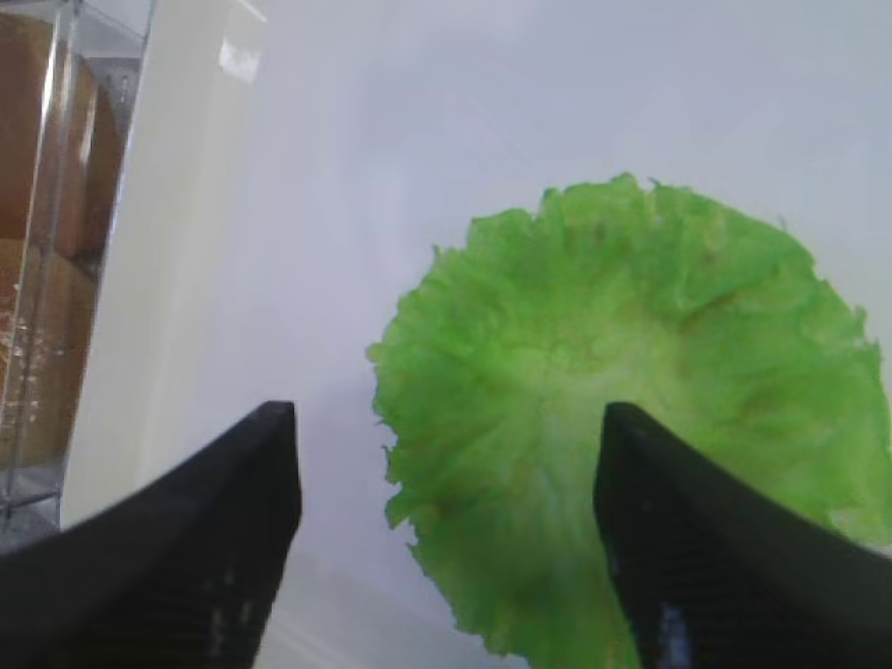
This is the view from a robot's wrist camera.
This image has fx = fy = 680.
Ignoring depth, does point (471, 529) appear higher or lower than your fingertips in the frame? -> In the frame, point (471, 529) appears lower than the fingertips.
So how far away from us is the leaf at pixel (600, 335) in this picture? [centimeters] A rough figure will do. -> That's 16 cm.
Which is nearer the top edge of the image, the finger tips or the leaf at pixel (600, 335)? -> The leaf at pixel (600, 335) is closer to the top edge than the finger tips.
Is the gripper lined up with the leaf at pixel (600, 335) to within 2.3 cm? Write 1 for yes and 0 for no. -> 0
